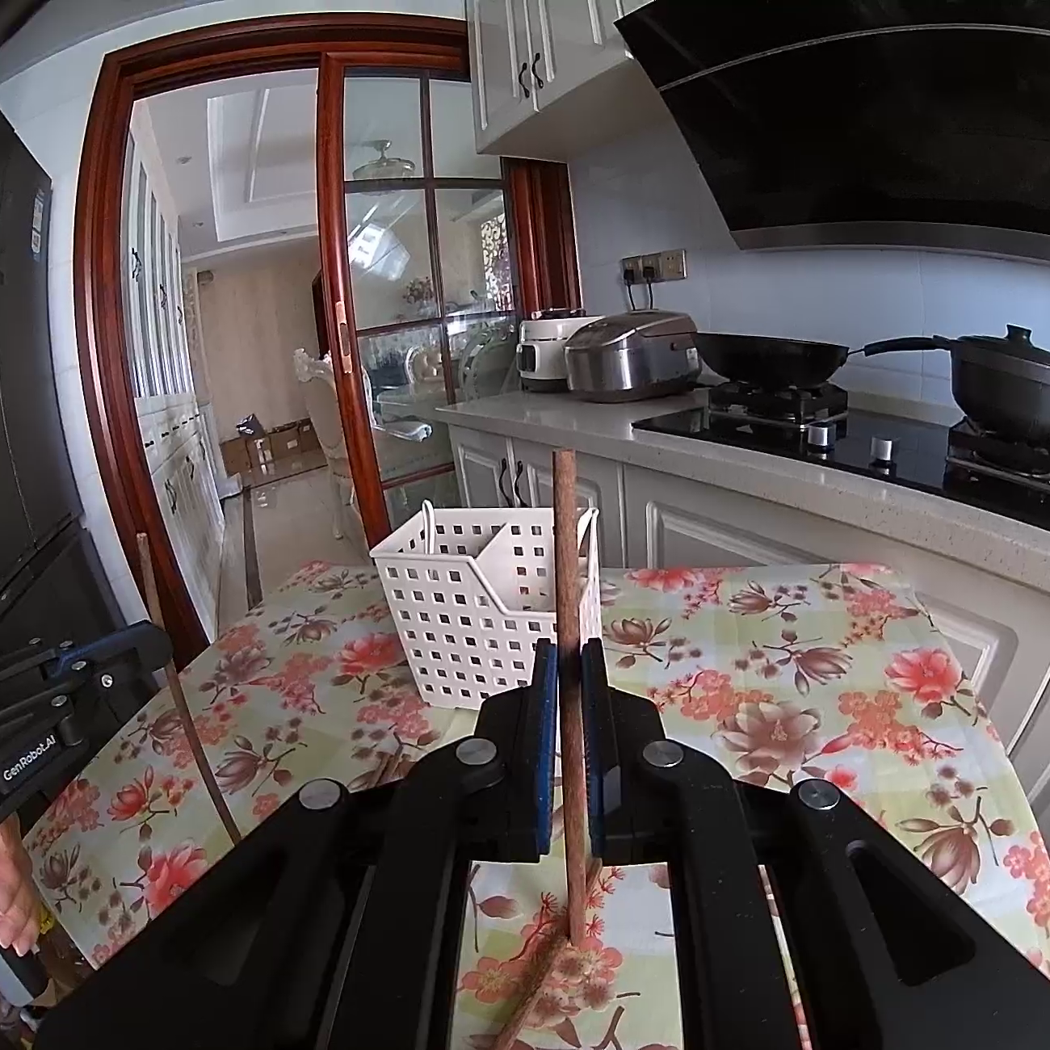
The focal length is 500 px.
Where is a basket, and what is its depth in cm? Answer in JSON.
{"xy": [467, 581], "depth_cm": 32.3}
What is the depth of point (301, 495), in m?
3.790
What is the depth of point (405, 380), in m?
1.512
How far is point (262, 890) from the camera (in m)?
0.044
